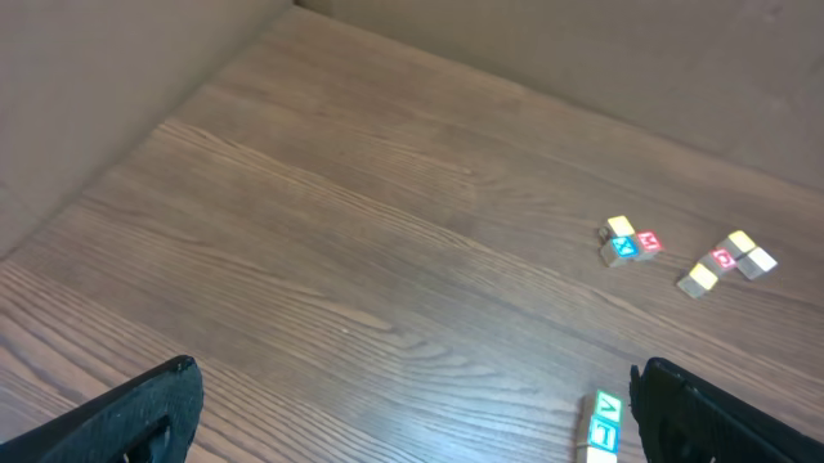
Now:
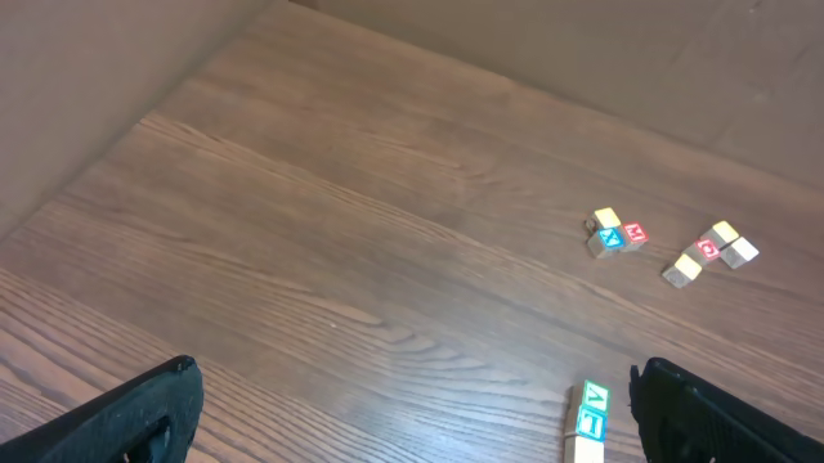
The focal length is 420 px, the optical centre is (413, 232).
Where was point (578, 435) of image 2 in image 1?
[590, 445]
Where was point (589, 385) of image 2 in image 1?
[601, 395]
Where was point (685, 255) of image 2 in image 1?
[700, 264]
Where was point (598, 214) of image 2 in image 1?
[611, 222]
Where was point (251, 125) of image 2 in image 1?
[266, 130]
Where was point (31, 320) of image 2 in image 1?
[50, 320]
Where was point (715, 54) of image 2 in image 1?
[731, 62]
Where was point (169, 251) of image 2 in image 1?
[184, 254]
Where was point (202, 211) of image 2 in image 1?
[217, 215]
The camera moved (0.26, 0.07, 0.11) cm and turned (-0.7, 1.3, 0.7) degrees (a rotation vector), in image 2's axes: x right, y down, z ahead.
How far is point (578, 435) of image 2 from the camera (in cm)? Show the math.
In image 1: (590, 445)
Lens distortion: small
Without the rotation = (590, 445) rotated by (0.7, -1.3, -0.7) degrees = (580, 435)
Shift in x = 580 - 578 = 2 px, too small to triangulate
Depth by eye ≈ 43.7 cm
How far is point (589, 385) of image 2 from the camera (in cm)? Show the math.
In image 1: (601, 395)
Lens distortion: small
Without the rotation = (601, 395) rotated by (0.7, -1.3, -0.7) degrees = (591, 385)
Shift in x = 591 - 589 = 2 px, too small to triangulate
Depth by eye ≈ 46.6 cm
